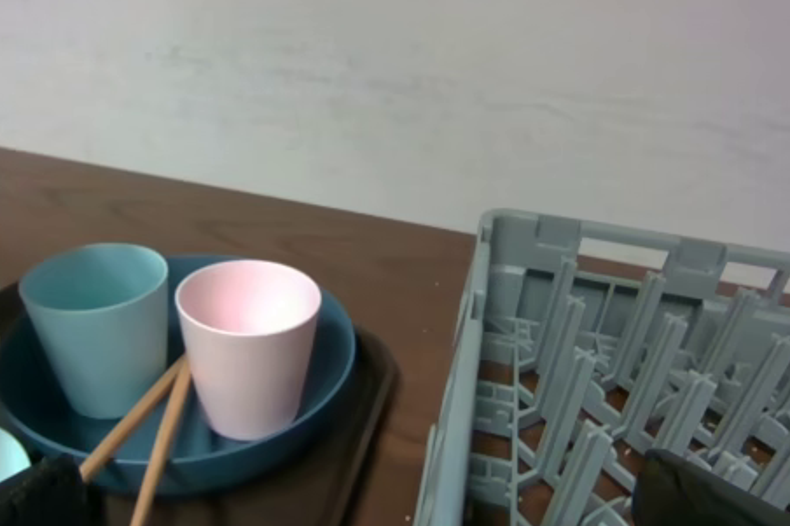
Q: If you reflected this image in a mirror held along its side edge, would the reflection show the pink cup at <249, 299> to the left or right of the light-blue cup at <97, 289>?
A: left
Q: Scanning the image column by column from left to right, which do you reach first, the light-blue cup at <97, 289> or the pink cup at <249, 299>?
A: the light-blue cup
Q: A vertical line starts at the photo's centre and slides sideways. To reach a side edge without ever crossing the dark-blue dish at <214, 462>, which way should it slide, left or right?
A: right
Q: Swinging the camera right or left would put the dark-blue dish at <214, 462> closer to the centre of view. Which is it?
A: left
